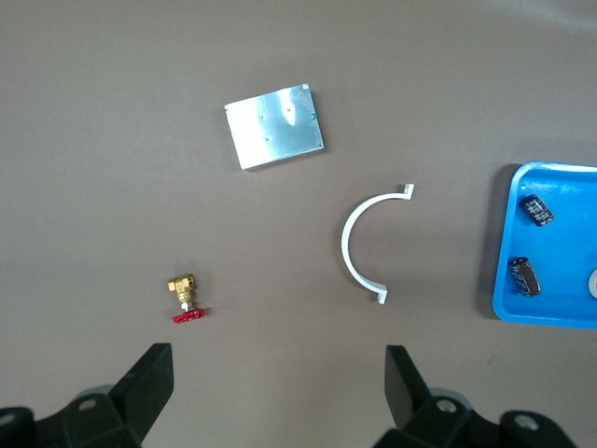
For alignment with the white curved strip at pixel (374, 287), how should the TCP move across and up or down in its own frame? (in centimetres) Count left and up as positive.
[-12.8, -7.1]

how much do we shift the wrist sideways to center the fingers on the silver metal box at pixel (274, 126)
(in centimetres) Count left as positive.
3.1

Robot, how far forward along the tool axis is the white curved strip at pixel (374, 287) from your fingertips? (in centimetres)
42.0

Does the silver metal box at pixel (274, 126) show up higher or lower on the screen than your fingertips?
higher

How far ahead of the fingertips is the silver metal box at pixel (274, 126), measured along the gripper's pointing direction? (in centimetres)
39.6

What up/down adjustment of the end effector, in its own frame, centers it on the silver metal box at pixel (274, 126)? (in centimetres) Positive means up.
18.1

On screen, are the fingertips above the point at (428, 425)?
yes

